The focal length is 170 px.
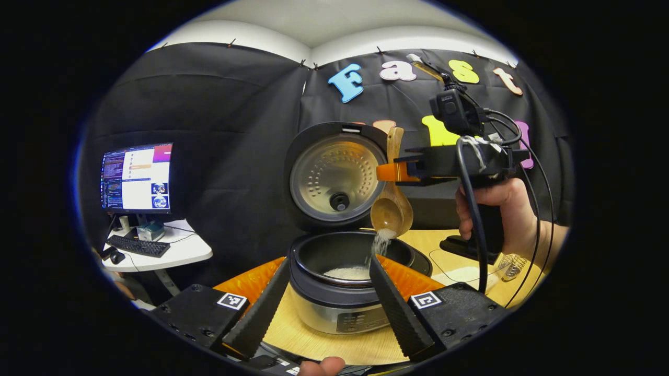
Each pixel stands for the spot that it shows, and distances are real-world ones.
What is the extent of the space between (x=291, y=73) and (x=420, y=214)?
4.089ft

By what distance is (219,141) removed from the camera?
0.645 m

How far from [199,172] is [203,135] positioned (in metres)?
0.203

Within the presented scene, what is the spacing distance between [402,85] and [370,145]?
0.724 m

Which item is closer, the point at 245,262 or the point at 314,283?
the point at 314,283

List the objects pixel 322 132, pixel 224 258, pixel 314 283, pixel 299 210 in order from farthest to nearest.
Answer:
pixel 224 258 → pixel 299 210 → pixel 322 132 → pixel 314 283

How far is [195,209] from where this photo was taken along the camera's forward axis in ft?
1.998

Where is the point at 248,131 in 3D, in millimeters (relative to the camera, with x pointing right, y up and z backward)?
(-446, 343, -735)

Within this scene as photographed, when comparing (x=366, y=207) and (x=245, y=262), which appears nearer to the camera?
(x=366, y=207)

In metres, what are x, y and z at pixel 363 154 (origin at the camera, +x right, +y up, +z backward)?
(0.053, 0.071, -0.283)

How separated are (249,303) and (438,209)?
77.5cm

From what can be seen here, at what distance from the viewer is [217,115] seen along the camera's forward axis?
1.954 feet

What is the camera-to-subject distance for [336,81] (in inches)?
32.94

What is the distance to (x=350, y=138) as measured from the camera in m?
0.254

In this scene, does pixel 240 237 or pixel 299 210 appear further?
pixel 240 237

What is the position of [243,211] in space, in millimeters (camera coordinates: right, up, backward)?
(-467, -130, -761)

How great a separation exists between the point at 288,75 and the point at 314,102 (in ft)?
1.032

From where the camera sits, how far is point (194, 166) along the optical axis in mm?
579

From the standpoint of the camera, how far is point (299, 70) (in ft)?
2.901

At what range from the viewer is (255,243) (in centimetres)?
81.1

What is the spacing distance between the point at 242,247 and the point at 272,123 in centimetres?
80.2

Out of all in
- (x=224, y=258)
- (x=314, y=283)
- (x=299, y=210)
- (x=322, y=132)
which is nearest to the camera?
(x=314, y=283)

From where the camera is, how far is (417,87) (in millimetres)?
612
